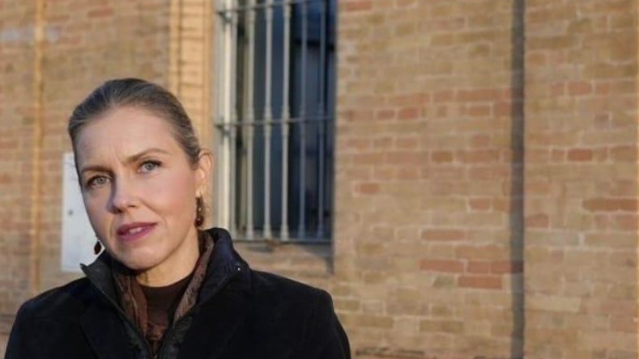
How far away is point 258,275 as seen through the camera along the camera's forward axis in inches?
114

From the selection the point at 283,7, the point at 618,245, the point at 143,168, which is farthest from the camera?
the point at 283,7

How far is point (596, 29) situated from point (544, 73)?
11.9 inches

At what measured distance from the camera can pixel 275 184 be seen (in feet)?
28.7

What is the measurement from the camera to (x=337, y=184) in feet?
26.2

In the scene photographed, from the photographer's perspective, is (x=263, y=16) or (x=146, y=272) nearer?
(x=146, y=272)

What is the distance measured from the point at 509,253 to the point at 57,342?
4630 mm

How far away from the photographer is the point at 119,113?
2748mm

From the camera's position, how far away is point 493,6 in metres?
7.42

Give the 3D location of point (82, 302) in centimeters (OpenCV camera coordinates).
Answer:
(-43, 22, 289)

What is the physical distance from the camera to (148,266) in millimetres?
2777

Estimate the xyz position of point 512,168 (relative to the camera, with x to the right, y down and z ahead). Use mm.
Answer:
(853, -47, 7307)

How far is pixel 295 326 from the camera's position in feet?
9.24

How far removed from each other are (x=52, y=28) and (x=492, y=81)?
10.8ft

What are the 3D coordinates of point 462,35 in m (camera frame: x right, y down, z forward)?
(0.65, -0.66, 7.52)

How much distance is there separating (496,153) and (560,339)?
906 millimetres

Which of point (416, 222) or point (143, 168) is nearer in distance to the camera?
point (143, 168)

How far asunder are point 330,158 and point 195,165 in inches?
221

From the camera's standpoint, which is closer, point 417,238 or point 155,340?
point 155,340

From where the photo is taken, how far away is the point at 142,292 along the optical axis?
114 inches

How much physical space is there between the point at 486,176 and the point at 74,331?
4.72 m

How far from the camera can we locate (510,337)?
7269 millimetres

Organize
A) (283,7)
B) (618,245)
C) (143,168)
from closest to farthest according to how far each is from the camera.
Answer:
(143,168) → (618,245) → (283,7)
